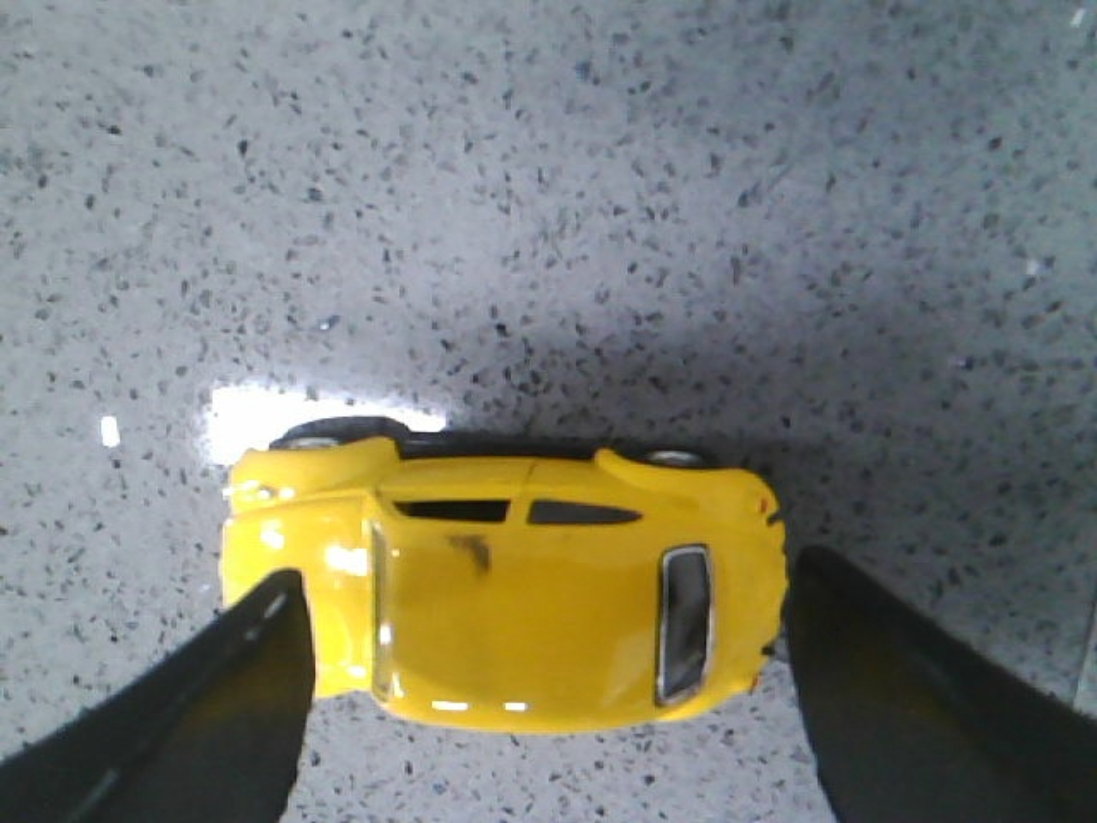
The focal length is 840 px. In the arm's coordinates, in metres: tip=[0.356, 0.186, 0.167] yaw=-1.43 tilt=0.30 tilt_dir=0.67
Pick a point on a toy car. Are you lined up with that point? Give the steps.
Toy car: pixel (501, 583)
Spot straight below the gripper: (580, 583)
Offset right in the image ≈ -0.012 m
Offset up in the image ≈ 0.000 m
Image right, in the arm's axes = (cos(yaw), sin(yaw)) = (cos(-1.43), sin(-1.43)) = (0.140, -0.990)
Image up, in the arm's axes = (-sin(yaw), cos(yaw)) = (0.990, 0.140)
Move = offset right × image right + offset up × image up = -0.012 × (0.140, -0.990) + 0.000 × (0.990, 0.140) = (-0.002, 0.012) m
New position = tip + move = (0.356, 0.186) + (-0.002, 0.012) = (0.354, 0.198) m
Distance to move = √((-0.002)² + 0.012²) = 0.012 m
Lined up (within 0.02 m)? 0.012 < 0.02, so yes
